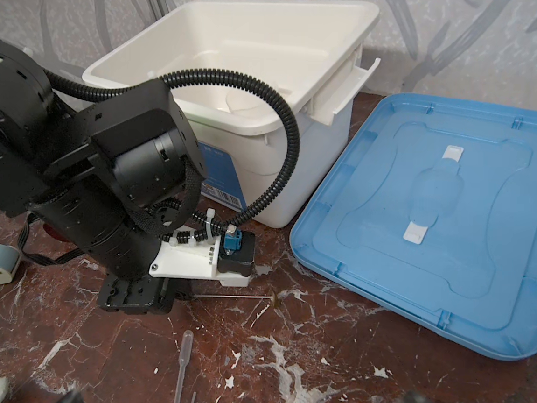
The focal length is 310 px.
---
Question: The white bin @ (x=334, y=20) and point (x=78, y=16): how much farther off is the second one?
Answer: My estimate is 25.2 cm.

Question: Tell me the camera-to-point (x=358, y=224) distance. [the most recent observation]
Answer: Around 39.9 cm.

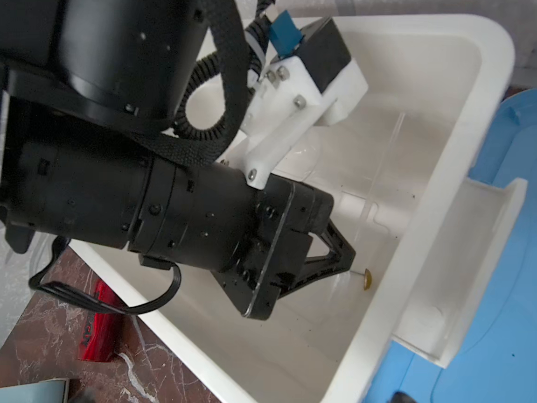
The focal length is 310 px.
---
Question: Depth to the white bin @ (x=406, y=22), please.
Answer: Looks like 21.0 cm.

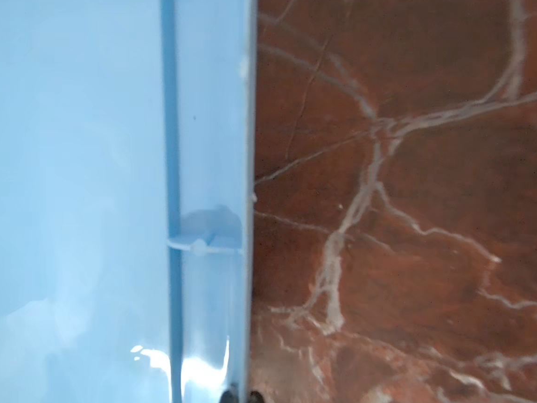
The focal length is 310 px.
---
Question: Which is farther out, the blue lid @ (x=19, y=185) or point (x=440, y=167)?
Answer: Point (x=440, y=167) is more distant.

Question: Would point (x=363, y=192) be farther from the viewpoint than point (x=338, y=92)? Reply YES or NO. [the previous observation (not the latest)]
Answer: YES

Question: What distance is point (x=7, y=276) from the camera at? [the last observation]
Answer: Point (x=7, y=276) sits about 11.3 cm away.

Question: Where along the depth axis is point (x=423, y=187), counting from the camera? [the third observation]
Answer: 13.2 cm from the camera.

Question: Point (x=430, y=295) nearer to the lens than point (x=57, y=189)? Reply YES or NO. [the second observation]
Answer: NO

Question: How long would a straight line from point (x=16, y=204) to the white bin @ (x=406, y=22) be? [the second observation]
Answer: That's roughly 22.9 cm.

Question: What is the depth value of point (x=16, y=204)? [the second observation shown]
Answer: The depth is 11.3 cm.

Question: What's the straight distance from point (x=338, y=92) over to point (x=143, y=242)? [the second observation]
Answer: Around 12.8 cm, point to point.

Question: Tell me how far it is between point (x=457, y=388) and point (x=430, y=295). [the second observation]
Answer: About 15.1 cm.

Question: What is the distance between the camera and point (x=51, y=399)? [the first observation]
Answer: It's about 30.9 cm away.

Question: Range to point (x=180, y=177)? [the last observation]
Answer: Looks like 11.1 cm.

